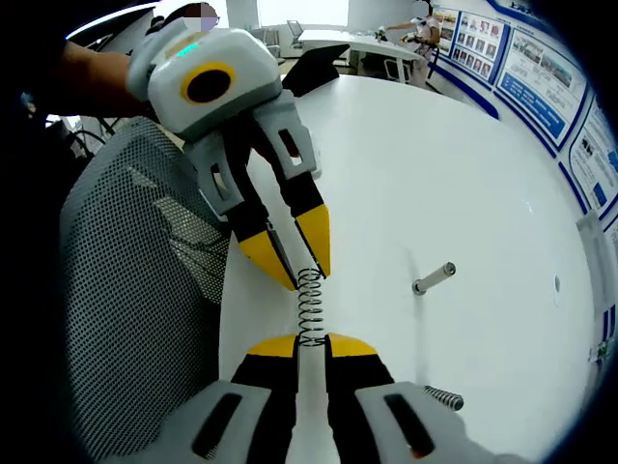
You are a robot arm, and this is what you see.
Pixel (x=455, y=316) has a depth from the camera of 17.0 cm.
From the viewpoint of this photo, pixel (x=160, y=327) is 13.4 cm away.
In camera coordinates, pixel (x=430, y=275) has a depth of 16.2 cm.
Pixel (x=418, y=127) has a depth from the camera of 33.5 cm.
